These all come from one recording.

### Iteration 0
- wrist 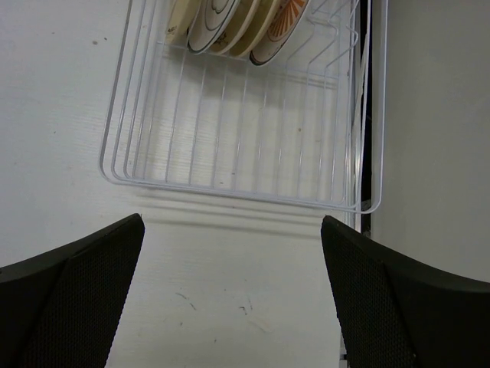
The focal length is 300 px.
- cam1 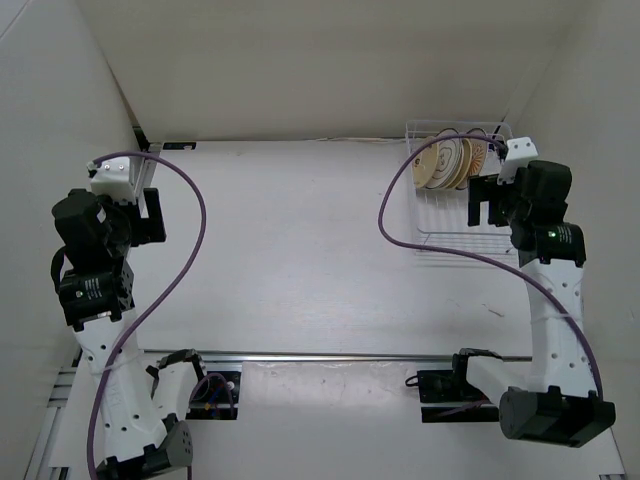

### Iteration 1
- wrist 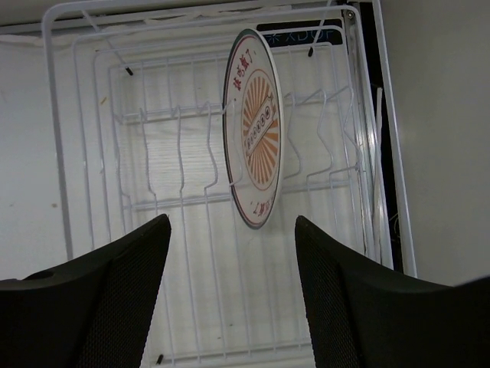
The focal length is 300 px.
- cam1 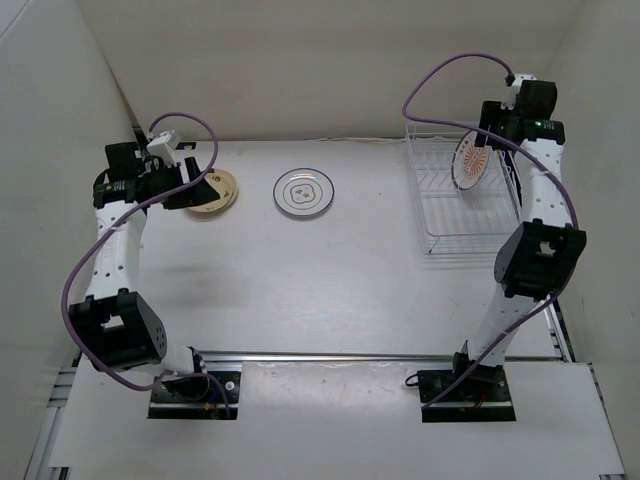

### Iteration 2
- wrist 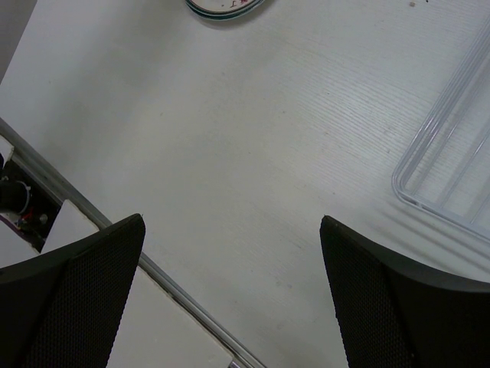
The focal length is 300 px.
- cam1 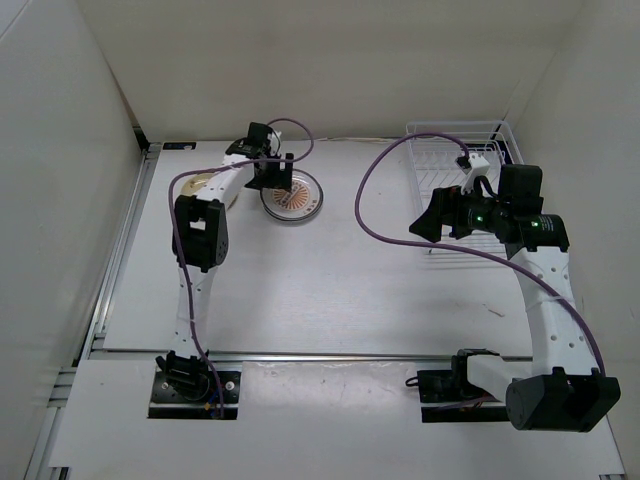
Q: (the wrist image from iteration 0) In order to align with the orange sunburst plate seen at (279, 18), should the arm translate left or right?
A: Right.
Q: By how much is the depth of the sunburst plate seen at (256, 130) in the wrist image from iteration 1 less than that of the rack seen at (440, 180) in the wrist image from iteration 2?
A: 4.7 centimetres.
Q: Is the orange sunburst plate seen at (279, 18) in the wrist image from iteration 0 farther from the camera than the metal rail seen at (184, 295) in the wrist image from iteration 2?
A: No.
